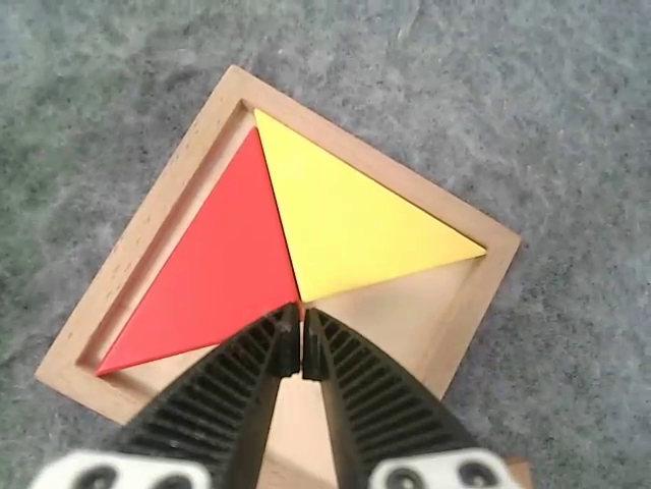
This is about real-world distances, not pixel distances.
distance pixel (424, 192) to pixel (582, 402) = 9.8 centimeters
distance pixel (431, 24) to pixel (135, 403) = 17.0 centimeters
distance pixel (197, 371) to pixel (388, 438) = 4.1 centimeters
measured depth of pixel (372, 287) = 16.5 centimeters
